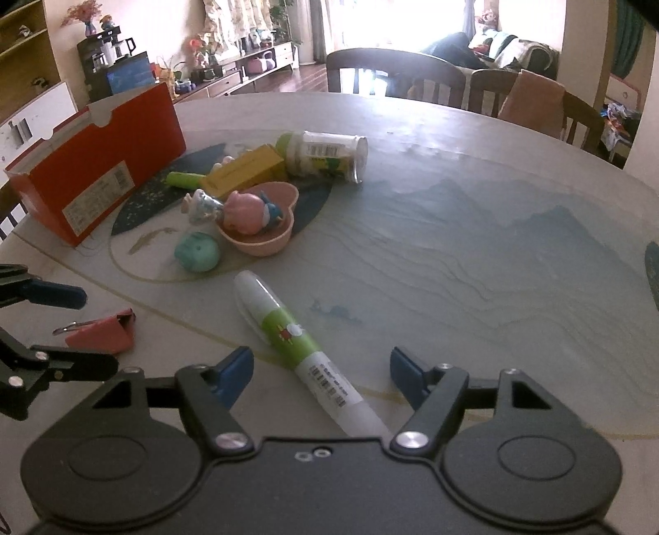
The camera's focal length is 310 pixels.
quick check: the spot at <489, 223> or the spot at <363, 111> closer to cam? -> The spot at <489, 223> is nearer.
What distance separates the spot at <429, 363> from the camera (inches)? -> Around 6.4 in.
what depth is the spot at <281, 53> at
Measure in inches. -> The spot at <281, 53> sits about 126.8 in away.
What is the direct line distance between the spot at <429, 363> and the spot at <527, 170> (inches)? -> The distance is about 11.2 in.
In the actual world, the spot at <524, 214> is how far from the spot at <281, 53> (inches)? -> Best guess: 168.2 in.
